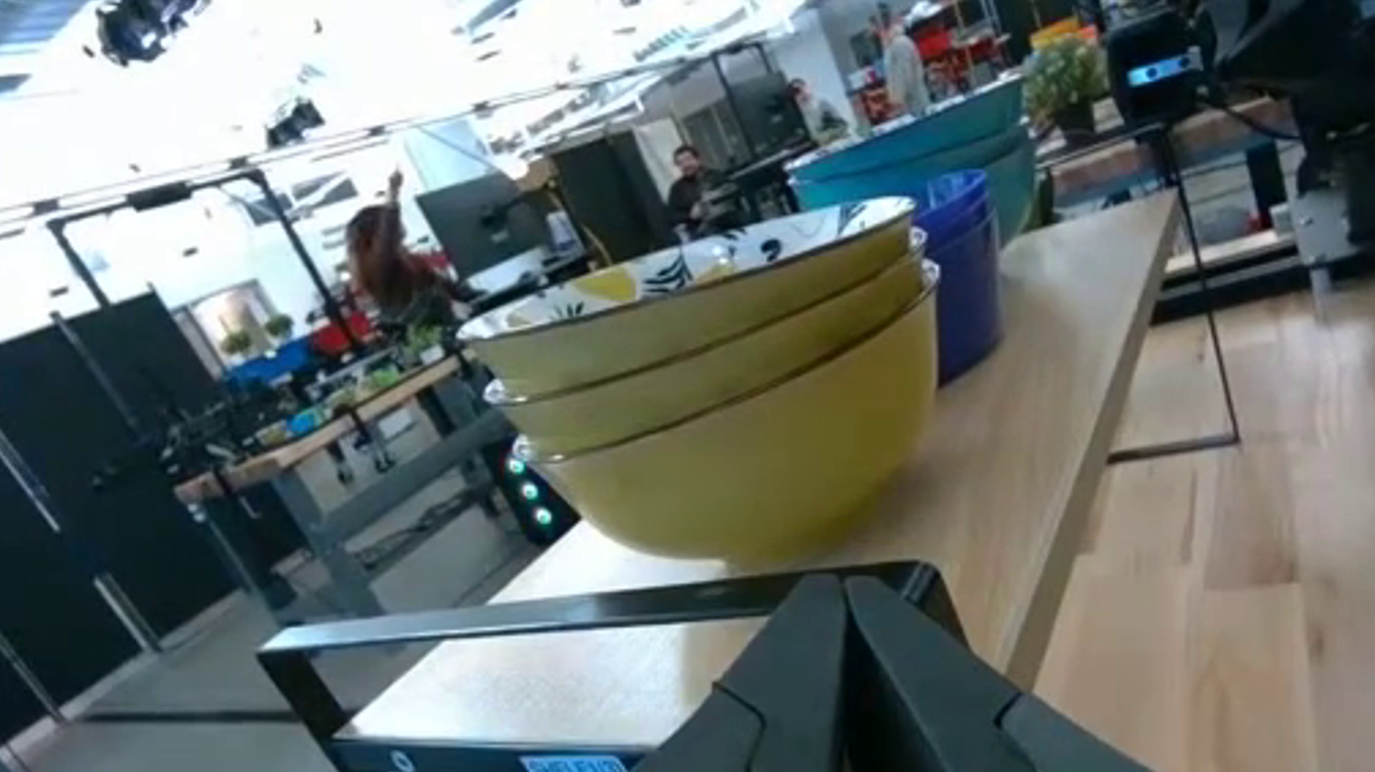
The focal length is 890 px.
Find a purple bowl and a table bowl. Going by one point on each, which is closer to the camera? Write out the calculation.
Purple bowl: pixel (969, 304), depth ≈ 31.7 cm
Table bowl: pixel (642, 312), depth ≈ 18.2 cm
Compare the depths: 18.2 < 31.7
Closer to the camera: table bowl
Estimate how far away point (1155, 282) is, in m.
0.35
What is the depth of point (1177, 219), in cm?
41.9
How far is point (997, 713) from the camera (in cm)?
7.1
